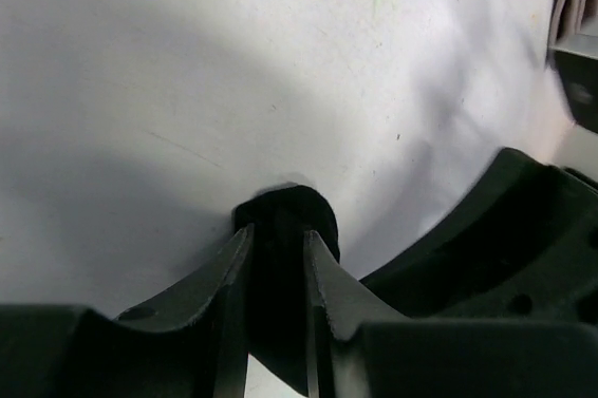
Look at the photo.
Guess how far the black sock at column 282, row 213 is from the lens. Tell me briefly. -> Along the camera's viewing axis, the black sock at column 282, row 213 is 0.162 m out.
